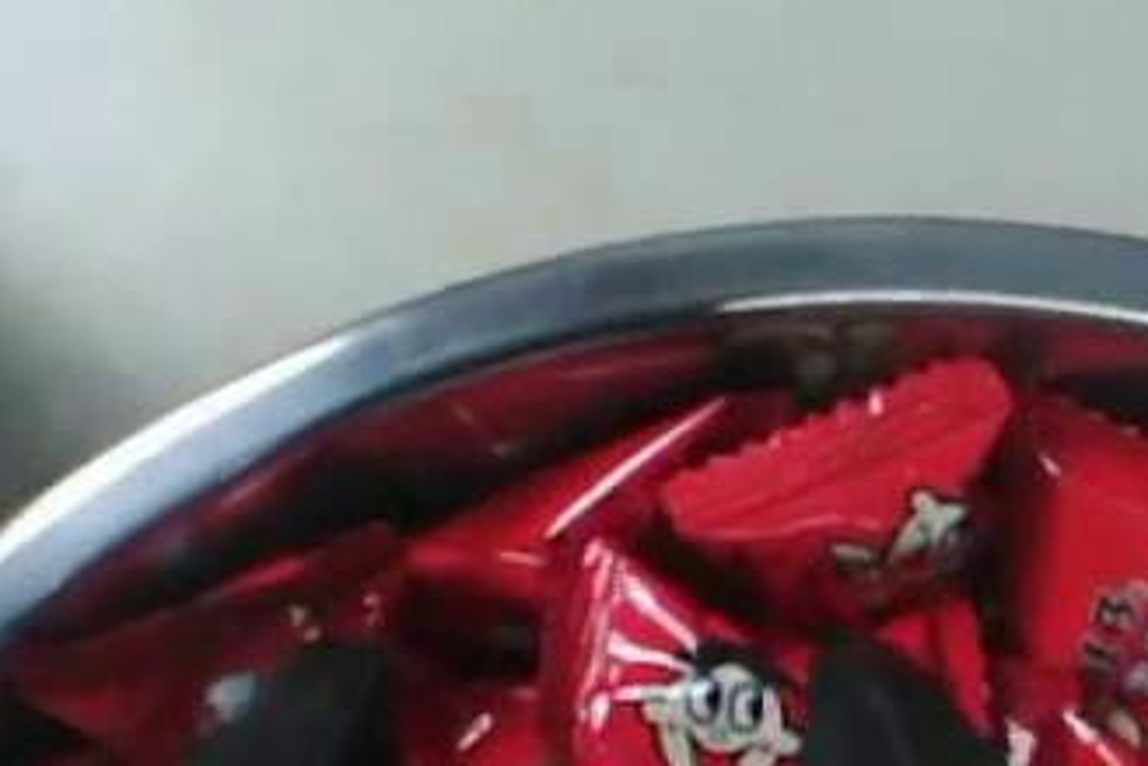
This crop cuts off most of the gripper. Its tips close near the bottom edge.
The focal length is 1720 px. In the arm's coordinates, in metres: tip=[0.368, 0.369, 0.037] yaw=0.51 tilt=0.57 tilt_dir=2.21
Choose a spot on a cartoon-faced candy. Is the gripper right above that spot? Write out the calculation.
Cartoon-faced candy: at (708, 725)
Going straight down, the gripper lands at: (616, 744)
Error right in the picture ≈ 0.008 m
Error up in the picture ≈ 0.001 m
Picture right, in the arm's axes = (cos(yaw), sin(yaw)) = (cos(0.51), sin(0.51)) = (0.873, 0.488)
Picture up, in the arm's axes = (-sin(yaw), cos(yaw)) = (-0.488, 0.873)
Move = error right × picture right + error up × picture up = 0.008 × (0.873, 0.488) + 0.001 × (-0.488, 0.873) = (0.006, 0.005) m
Target = tip + move = (0.368, 0.369) + (0.006, 0.005) = (0.374, 0.374) m
Length of the move = √(0.006² + 0.005²) = 0.008 m
Lined up (within 0.02 m)? 0.008 < 0.02, so yes
